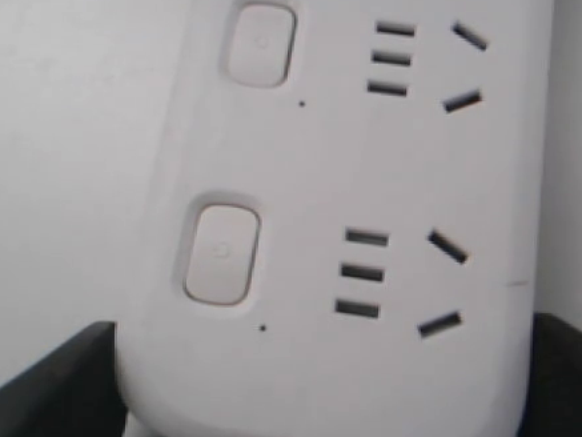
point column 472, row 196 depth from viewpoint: 4.5 inches
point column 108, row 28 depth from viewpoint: 6.4 inches
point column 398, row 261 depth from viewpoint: 4.4 inches
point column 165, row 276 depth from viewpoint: 4.5 inches
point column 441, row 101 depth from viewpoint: 4.8 inches
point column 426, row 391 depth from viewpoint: 4.2 inches
